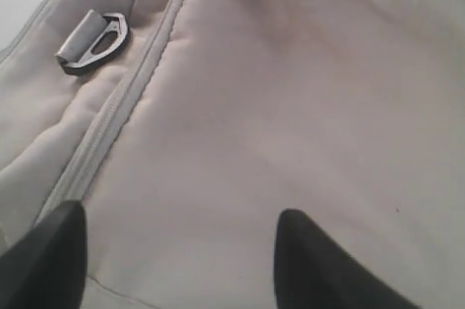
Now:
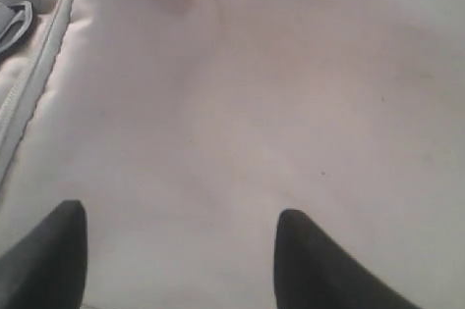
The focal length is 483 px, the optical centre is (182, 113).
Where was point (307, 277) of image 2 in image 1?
on the gripper
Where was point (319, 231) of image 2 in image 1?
on the gripper
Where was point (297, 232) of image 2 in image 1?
on the gripper
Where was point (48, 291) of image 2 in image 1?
on the gripper
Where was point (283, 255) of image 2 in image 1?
on the gripper
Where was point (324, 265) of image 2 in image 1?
on the gripper
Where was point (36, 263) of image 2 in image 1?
on the gripper
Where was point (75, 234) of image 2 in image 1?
on the gripper
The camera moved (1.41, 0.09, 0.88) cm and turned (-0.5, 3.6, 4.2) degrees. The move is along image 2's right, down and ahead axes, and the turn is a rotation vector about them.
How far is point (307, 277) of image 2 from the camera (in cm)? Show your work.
In image 1: it moves with the camera, so can't triangulate
Estimated depth: about 9.4 cm
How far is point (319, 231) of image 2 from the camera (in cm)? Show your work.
In image 1: it moves with the camera, so can't triangulate
Estimated depth: about 10.3 cm
